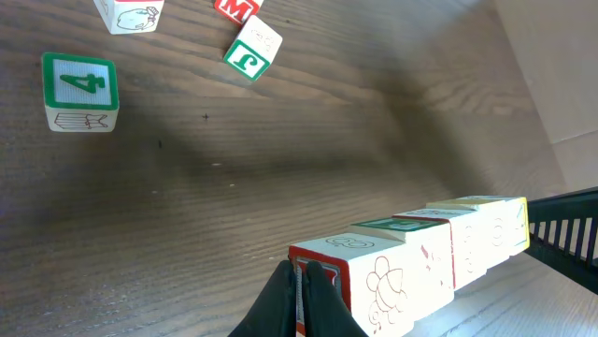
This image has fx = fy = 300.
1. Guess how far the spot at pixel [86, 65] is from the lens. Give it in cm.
15.1 cm
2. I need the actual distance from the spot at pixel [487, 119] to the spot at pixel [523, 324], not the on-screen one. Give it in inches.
12.6 in
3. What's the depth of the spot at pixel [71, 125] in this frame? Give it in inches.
6.3 in
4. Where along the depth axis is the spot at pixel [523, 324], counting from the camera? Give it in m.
0.407 m
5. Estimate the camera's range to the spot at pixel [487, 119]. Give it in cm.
52.6 cm
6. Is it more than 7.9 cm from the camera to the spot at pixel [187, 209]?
yes
